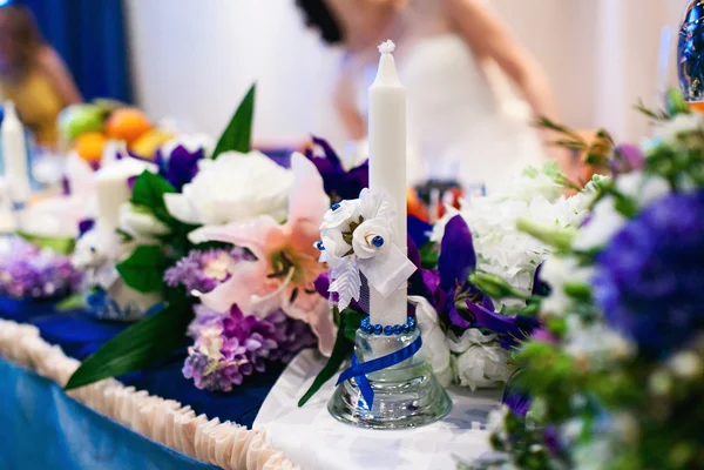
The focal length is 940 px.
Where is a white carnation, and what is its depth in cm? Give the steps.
Position in the image: (232, 190)
Opposite edges: (167, 205), (292, 179)
Span in the image = sqrt((292 - 167)^2 + (205 - 179)^2) = 128 px
True span: about 9.3 cm
Depth = focal length * true span / span in the image = 940 * 9.3 / 128 = 68.3 cm
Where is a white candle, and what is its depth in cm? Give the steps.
Position in the image: (390, 170)
Opposite edges: (387, 41), (392, 323)
Span in the image = sqrt((392 - 387)^2 + (323 - 41)^2) = 282 px
True span: about 16.5 cm
Depth = focal length * true span / span in the image = 940 * 16.5 / 282 = 55.0 cm
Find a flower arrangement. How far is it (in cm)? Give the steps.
Position in the image: (220, 261)
Opposite edges: (184, 374), (252, 87)
Span in the image = sqrt((252 - 184)^2 + (374 - 87)^2) = 295 px
True span: about 21.2 cm
Depth = focal length * true span / span in the image = 940 * 21.2 / 295 = 67.6 cm
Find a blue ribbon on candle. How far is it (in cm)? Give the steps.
Position in the image: (374, 368)
Opposite edges: (336, 384), (421, 341)
Span in the image = sqrt((421 - 336)^2 + (384 - 341)^2) = 95 px
True span: about 5.6 cm
Depth = focal length * true span / span in the image = 940 * 5.6 / 95 = 55.4 cm
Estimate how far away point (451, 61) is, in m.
1.61
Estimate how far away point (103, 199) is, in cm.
78.9
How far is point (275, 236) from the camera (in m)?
0.65
